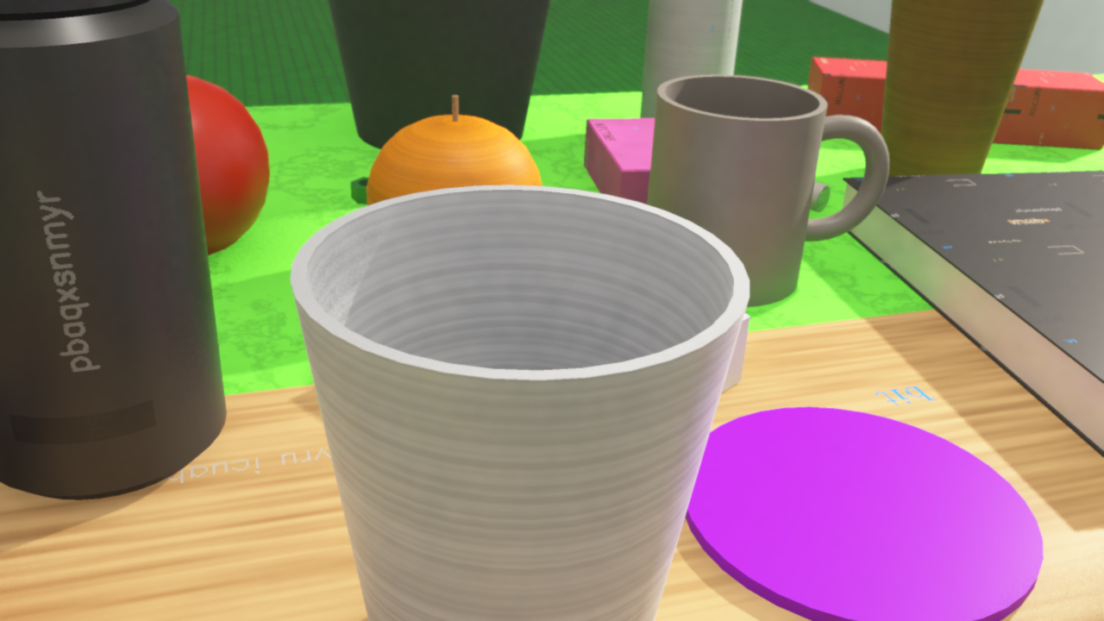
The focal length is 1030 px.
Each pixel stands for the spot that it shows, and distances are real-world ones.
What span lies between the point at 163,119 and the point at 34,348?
6.8 centimetres

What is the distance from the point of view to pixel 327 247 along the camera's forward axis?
21.3 centimetres

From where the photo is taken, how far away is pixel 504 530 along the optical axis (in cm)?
18.4

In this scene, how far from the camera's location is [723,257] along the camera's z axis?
21.1 cm

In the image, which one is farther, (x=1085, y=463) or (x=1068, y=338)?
(x=1068, y=338)

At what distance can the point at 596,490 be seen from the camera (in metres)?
0.182

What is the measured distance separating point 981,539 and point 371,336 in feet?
0.599

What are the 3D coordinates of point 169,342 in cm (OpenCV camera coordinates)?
(-10.6, 0.9, 28.7)

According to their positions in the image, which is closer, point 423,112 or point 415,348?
point 415,348

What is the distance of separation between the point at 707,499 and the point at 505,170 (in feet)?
0.530

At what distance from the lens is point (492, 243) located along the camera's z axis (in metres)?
0.245

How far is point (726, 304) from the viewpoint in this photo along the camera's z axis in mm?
205

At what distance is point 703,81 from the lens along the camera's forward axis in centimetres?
44.8

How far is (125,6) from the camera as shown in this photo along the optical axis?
25.1cm

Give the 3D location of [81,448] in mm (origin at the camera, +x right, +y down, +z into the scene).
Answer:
(-129, 38, 283)

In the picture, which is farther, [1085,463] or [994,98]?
[994,98]

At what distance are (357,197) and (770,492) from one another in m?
0.282
